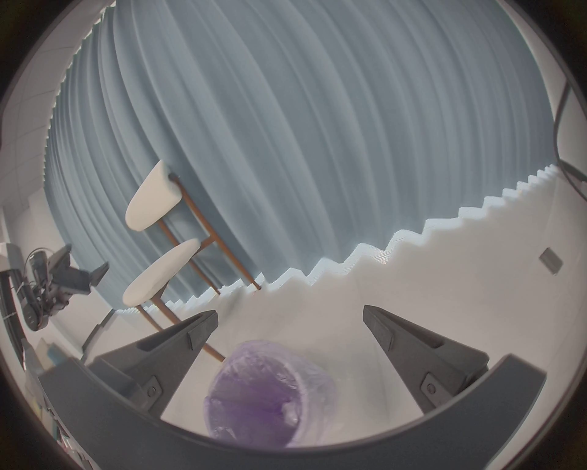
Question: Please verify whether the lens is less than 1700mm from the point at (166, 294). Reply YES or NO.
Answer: YES.

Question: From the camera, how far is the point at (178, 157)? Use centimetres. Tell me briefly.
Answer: From the viewpoint of this photo, the point at (178, 157) is 57.6cm away.

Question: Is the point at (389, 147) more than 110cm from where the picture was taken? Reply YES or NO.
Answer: NO.

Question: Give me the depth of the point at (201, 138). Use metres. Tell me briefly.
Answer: Relative to the camera, the point at (201, 138) sits at a depth of 0.523m.

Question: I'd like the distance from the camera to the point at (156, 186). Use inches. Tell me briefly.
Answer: The camera sees the point at (156, 186) at a depth of 18.4in.

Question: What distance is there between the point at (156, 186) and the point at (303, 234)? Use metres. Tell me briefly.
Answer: The point at (156, 186) and the point at (303, 234) sit about 0.635m from each other.

